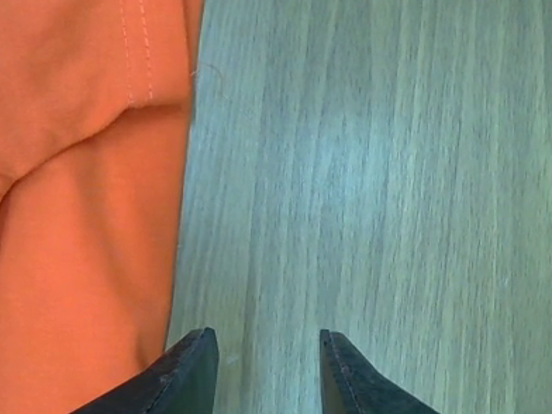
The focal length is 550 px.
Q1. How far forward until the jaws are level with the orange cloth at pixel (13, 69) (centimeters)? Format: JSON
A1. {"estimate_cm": 7.6}

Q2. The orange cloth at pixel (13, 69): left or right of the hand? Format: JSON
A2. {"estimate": "left"}

